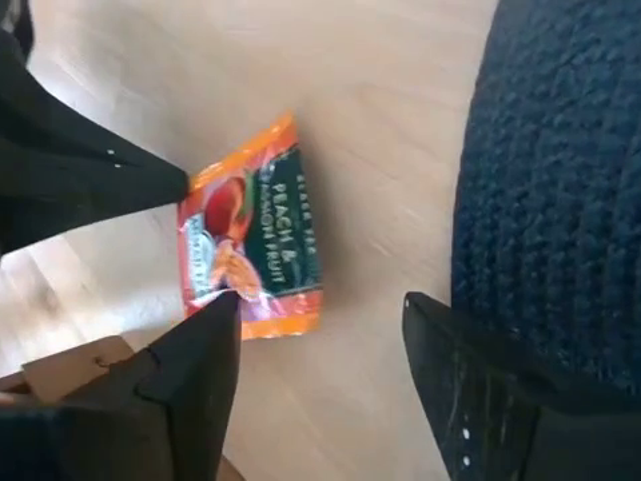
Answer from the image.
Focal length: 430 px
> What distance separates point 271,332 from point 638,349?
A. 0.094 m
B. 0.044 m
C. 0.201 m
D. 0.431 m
A.
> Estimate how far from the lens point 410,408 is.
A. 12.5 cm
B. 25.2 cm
A.
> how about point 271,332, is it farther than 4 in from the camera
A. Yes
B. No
A.
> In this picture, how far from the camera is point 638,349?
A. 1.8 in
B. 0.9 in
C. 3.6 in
C.
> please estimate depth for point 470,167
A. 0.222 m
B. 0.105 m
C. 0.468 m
B.
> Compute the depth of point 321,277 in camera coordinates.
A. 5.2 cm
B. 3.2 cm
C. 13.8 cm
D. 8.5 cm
C.
